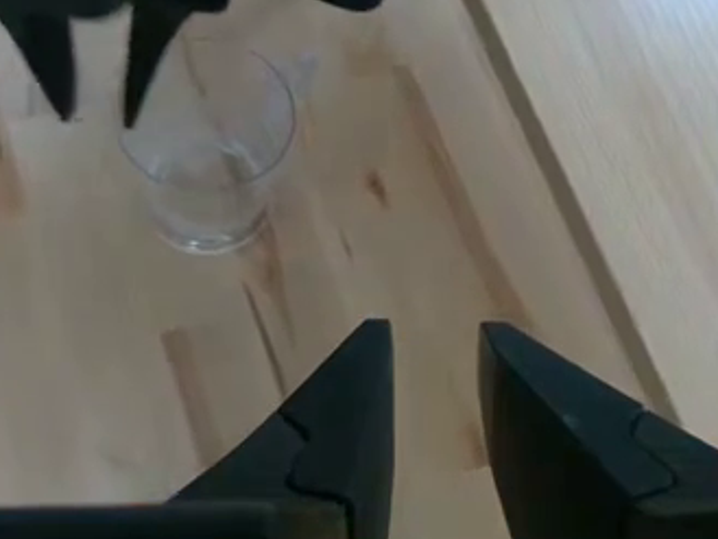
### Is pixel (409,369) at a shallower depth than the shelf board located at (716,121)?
No

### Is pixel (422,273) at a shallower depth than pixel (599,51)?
No

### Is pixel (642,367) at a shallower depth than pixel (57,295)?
Yes

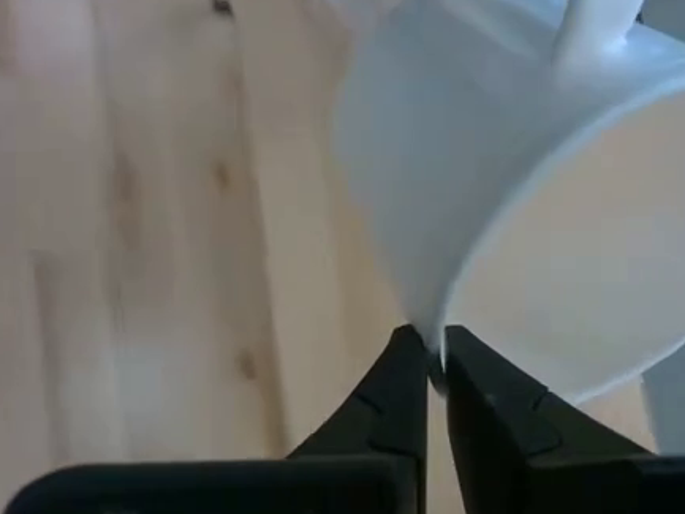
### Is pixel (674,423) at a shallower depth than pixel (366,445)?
No

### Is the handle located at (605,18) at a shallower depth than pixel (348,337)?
Yes

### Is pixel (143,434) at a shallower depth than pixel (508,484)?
No

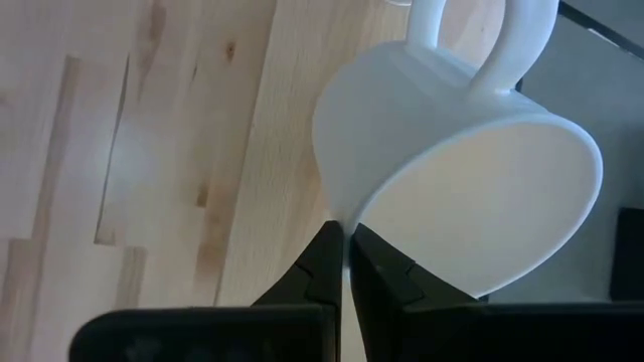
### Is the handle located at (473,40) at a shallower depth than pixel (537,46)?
No

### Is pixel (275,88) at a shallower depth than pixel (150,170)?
Yes

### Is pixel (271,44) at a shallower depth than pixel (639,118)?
Yes

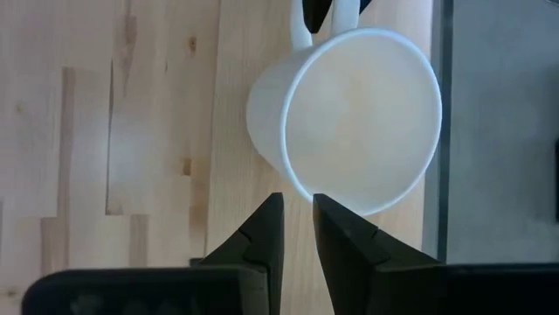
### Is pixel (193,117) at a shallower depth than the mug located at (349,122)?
No

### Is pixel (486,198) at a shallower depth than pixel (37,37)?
No

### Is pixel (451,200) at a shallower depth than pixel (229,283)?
No

